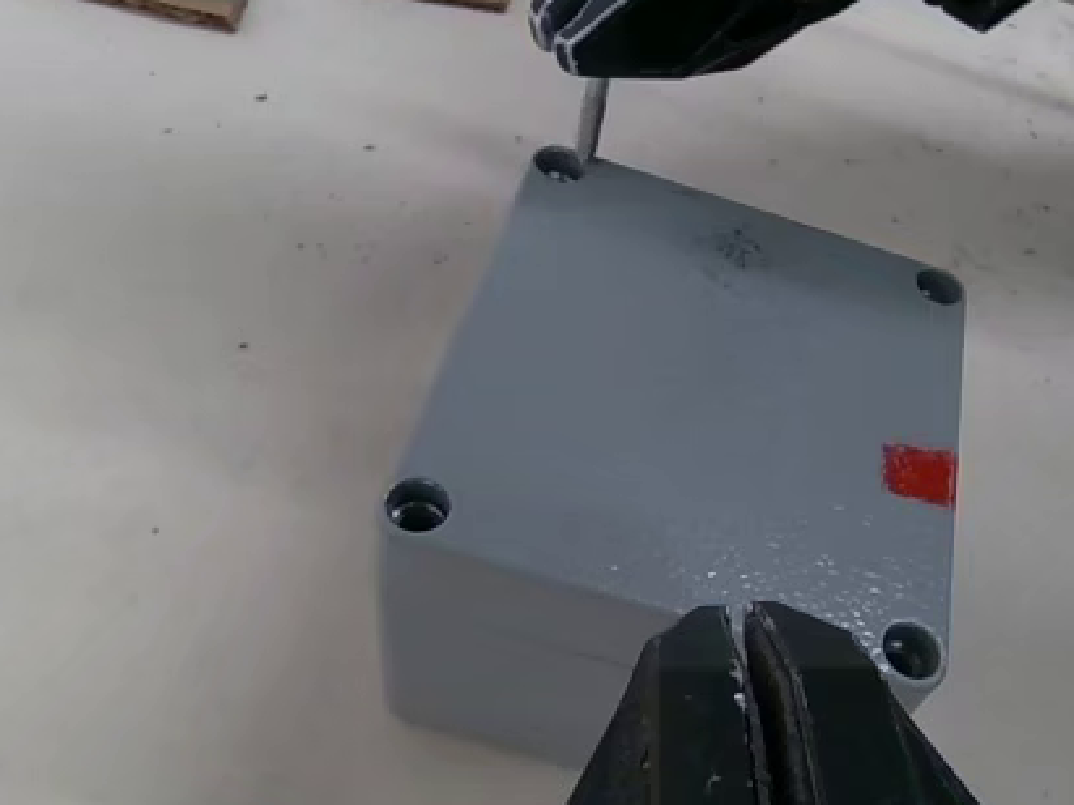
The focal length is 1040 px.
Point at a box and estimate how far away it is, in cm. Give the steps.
Position in the image: (487, 662)
Edges: (406, 449), (954, 485)
Size in pixels = √((954 − 406)² + (485 − 449)²) = 549 px
Real size ≈ 7.3 cm
Depth = focal length × real size / size in pixels = 1040 × 7.3 / 549 = 13.8 cm
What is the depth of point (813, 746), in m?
0.070
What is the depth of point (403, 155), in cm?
22.3
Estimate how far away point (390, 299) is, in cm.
20.1
